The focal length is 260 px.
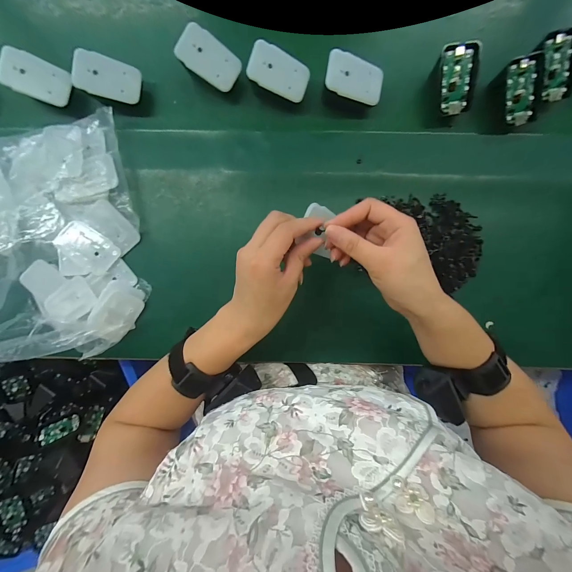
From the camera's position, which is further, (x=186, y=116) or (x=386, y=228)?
(x=186, y=116)

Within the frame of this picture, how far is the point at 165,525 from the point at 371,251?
23.8cm

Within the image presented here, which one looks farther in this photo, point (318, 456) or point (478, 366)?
point (478, 366)

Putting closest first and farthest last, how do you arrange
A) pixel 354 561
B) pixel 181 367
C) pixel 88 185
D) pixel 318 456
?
pixel 354 561 < pixel 318 456 < pixel 181 367 < pixel 88 185

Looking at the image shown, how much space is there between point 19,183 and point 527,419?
62.7cm

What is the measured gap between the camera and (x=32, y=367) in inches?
20.35

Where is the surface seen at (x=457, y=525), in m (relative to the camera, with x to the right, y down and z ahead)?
(0.103, 0.144, 0.159)

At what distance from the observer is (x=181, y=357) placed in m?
0.272

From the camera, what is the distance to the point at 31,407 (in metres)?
0.482

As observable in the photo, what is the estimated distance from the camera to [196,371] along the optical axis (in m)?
0.266

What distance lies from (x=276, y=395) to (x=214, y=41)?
0.386m

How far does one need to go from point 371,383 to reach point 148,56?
49.3 centimetres

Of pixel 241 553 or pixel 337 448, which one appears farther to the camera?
pixel 337 448

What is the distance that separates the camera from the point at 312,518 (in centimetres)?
15.0

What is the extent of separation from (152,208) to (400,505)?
0.385 metres

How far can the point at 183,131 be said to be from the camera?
34.0 cm

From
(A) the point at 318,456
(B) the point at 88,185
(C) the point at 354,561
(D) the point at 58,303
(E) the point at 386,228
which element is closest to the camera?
(C) the point at 354,561

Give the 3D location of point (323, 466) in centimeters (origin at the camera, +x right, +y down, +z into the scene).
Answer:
(2.7, 13.0, 19.1)

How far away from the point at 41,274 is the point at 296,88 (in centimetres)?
38.9

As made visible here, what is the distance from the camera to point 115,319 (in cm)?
33.1

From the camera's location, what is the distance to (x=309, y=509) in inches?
6.09

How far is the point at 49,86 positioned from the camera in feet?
1.004

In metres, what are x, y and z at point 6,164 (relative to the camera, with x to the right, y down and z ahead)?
(-0.335, -0.146, 0.317)
